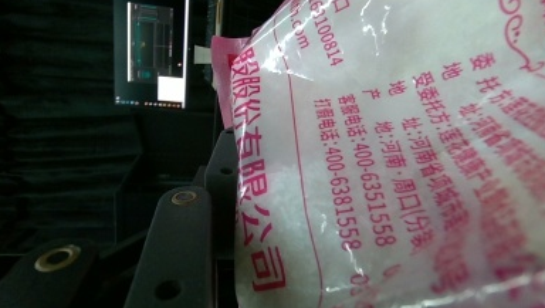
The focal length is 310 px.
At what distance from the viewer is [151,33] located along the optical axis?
2.01 metres

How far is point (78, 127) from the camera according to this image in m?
2.63

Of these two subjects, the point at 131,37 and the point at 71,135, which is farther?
the point at 71,135

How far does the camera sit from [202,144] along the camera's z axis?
2.41 meters

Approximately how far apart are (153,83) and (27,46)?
3.910 feet

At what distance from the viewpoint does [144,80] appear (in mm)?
2088

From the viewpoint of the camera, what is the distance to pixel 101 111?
261.4 cm

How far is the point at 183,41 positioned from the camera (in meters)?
2.04

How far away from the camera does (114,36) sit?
2.00 metres

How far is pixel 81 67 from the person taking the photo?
248.8 cm

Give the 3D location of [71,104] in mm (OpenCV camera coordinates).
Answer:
(-1677, -416, 2566)

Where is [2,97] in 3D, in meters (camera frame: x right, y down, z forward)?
(-2.170, -0.457, 2.469)

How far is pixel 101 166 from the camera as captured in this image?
2.75 m

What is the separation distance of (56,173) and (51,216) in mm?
415

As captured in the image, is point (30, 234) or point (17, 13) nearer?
point (17, 13)

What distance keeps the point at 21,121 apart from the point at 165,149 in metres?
1.26

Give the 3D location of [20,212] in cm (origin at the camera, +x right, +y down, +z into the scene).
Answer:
(-225.3, 52.0, 275.8)

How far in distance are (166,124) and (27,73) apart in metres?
1.22

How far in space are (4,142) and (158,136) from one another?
1365 millimetres

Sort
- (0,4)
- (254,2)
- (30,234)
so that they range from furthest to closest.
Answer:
(30,234) > (0,4) > (254,2)

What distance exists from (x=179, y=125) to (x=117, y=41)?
0.70m

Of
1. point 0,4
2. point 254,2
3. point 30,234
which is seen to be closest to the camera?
point 254,2
